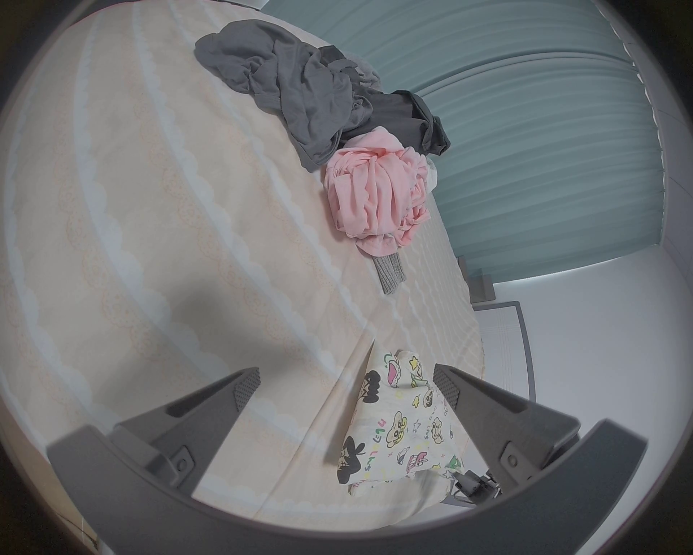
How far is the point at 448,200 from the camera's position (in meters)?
1.293

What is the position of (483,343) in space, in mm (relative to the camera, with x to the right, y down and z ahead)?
(1038, 498, 1173)

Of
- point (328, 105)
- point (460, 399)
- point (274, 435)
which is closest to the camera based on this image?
point (460, 399)

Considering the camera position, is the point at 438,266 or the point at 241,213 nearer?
the point at 241,213

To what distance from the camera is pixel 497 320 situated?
124.1 centimetres

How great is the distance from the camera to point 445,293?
74.0cm

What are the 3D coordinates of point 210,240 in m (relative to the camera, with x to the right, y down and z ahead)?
(-0.104, -0.028, 0.122)

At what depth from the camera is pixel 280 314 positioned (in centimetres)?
16.1

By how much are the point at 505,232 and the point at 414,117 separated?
1.527m

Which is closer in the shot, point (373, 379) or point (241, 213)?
point (241, 213)

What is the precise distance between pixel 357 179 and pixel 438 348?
542 mm

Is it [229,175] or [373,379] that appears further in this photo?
[373,379]

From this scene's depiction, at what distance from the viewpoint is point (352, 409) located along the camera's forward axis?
0.199m

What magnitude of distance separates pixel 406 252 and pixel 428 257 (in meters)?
0.214

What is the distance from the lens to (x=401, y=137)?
24.9cm

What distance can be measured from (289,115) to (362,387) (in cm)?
35.1

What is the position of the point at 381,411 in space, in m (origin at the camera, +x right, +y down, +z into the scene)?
(0.041, 0.155, 0.186)

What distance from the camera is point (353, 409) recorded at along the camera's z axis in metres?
0.200

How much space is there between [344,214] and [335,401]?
0.210 meters

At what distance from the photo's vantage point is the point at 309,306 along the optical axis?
0.617ft

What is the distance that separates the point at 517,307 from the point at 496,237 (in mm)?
608

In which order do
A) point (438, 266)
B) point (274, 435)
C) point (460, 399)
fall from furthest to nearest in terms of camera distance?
point (438, 266), point (274, 435), point (460, 399)

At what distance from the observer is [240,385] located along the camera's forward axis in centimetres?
7.1
